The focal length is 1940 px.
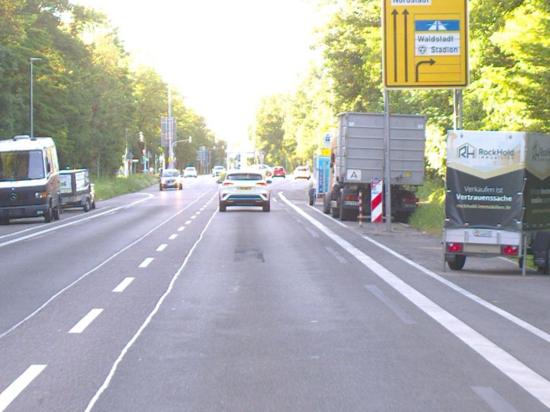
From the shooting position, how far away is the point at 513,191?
2871 centimetres

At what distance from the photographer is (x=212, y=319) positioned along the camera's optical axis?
19758 millimetres

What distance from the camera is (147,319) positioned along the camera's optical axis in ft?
65.0

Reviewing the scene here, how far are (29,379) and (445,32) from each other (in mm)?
33825

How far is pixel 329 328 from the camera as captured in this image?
1916 cm

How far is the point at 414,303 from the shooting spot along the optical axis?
22684 millimetres

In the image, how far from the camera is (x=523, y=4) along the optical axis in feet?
192

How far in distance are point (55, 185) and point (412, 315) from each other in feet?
133

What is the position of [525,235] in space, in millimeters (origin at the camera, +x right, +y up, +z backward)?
(3704, -437, -28651)

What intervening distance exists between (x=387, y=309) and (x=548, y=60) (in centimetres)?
4328

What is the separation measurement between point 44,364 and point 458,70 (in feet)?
108

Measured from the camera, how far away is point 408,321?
65.3 feet

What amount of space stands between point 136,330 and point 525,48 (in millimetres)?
48774

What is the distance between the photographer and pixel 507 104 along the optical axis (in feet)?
232

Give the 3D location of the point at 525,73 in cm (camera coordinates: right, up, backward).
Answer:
(921, 483, -7119)

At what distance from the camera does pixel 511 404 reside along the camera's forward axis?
12.8m

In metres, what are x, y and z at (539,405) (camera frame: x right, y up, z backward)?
(1.74, -1.31, -12.80)
